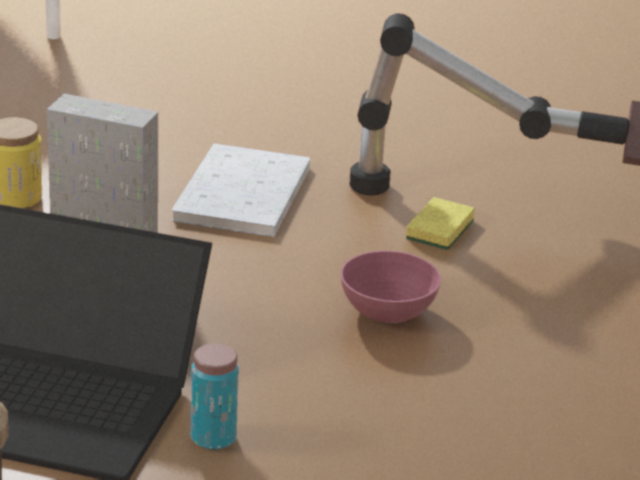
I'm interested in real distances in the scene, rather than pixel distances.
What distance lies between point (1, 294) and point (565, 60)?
1421 mm

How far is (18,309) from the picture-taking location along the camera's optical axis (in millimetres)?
2562

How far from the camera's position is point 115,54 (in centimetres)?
348.7

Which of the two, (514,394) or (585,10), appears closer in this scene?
(514,394)

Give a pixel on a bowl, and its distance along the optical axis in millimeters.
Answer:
[390,285], 2760 millimeters

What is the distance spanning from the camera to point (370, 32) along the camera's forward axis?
3.639 m

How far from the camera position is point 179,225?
9.581ft

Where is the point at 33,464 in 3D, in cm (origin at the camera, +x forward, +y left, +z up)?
(235.1, 36.6, -28.7)

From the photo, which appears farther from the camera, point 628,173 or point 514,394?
point 628,173

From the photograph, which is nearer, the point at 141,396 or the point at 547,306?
the point at 141,396

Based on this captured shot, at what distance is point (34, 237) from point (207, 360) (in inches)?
14.73

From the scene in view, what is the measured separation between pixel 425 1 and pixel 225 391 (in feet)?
5.352

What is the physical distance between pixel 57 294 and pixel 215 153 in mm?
620

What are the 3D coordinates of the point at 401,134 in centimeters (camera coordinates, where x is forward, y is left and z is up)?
(324.5, -14.4, 18.6)

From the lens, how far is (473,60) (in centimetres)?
354.3

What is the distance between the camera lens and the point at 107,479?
2.330m

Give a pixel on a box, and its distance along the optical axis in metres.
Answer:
(103, 162), 2.780 metres

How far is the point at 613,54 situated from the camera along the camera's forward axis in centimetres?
360.1

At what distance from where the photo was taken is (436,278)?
2.711m
